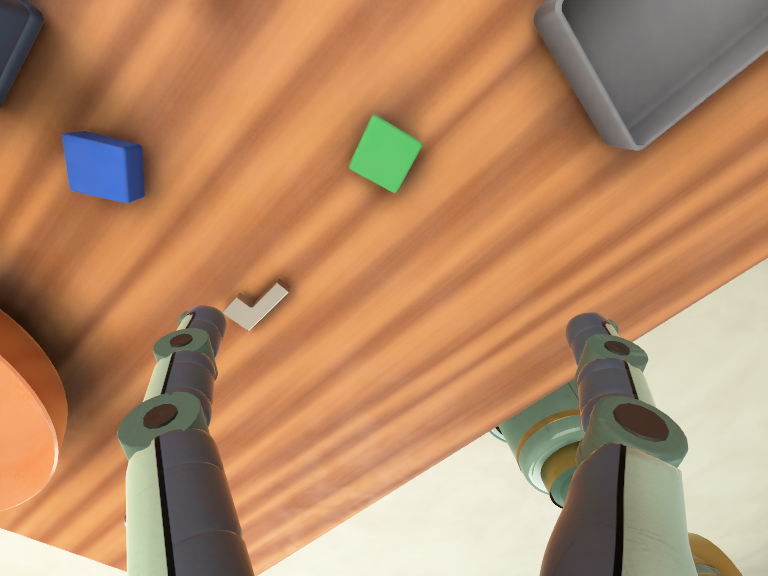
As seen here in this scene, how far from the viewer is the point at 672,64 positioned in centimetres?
21.4

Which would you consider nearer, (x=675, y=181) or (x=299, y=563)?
(x=675, y=181)

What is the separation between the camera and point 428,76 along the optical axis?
214mm

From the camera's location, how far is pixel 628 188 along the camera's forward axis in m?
0.252

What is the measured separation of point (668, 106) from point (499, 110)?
0.102 metres

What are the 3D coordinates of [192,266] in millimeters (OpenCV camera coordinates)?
(-147, -16, 266)

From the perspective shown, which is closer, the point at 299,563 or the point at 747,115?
the point at 747,115

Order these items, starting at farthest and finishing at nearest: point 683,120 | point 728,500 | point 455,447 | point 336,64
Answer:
point 728,500
point 455,447
point 683,120
point 336,64

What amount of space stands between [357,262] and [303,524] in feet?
1.181

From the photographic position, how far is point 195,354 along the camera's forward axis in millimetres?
71

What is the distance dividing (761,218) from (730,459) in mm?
2247

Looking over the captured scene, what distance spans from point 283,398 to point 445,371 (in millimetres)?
156

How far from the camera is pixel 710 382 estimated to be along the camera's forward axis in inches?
58.35

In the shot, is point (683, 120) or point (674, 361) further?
point (674, 361)

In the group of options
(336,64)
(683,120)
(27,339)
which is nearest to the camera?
(336,64)

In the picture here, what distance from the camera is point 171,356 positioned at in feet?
0.228

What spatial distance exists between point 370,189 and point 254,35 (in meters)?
0.110

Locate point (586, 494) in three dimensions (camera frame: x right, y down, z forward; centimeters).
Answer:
(2.7, 2.8, 4.6)

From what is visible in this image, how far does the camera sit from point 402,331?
0.302 meters

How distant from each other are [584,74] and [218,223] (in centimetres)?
25.0

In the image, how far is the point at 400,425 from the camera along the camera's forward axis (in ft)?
1.168

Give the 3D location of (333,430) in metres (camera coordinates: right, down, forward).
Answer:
(-0.052, 0.146, 0.356)

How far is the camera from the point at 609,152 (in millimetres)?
240
